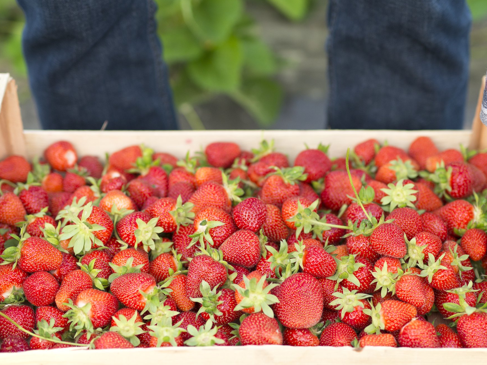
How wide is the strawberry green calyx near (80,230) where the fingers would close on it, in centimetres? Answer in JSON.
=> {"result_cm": 3.6}
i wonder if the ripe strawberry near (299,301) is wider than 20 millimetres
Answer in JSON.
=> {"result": true}
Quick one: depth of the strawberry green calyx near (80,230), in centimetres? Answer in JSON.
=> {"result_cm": 83.1}
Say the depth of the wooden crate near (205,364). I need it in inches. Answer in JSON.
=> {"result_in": 29.4}
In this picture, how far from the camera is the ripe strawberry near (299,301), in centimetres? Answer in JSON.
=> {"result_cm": 77.4}
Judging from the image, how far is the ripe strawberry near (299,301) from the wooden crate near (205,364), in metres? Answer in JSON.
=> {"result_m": 0.088}
